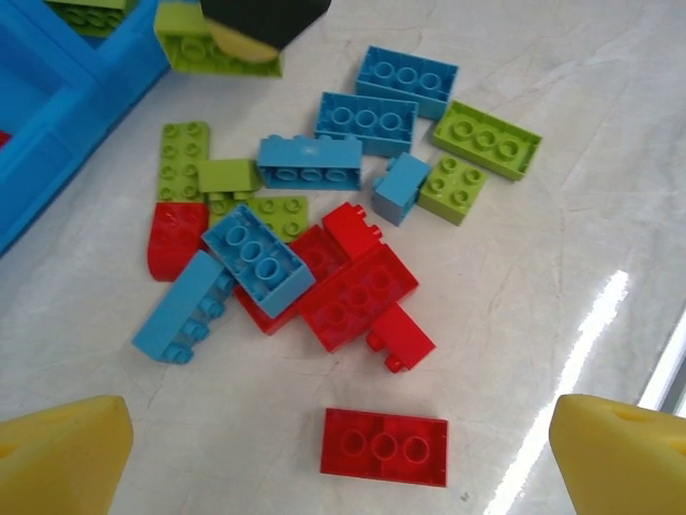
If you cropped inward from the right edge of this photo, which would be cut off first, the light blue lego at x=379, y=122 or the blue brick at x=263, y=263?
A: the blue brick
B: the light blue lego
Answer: B
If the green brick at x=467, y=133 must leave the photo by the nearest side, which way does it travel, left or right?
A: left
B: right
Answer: B
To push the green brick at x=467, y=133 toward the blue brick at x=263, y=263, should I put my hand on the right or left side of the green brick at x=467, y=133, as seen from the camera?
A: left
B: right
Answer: B
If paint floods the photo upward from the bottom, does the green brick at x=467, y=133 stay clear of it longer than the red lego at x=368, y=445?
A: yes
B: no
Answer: A
